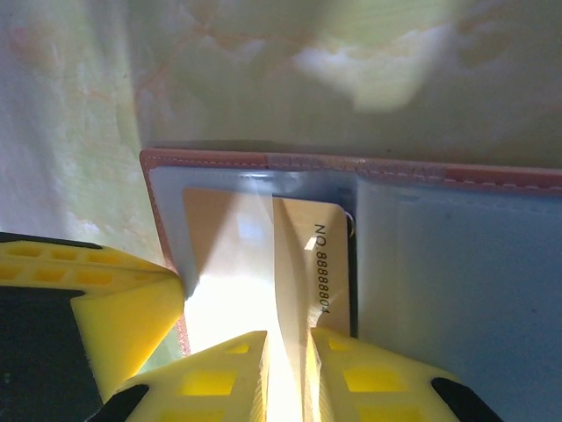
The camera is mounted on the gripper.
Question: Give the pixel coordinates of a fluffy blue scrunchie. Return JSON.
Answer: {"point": null}

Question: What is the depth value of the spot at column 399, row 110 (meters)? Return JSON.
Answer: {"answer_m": 0.068}

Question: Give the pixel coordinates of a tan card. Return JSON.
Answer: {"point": [307, 265]}

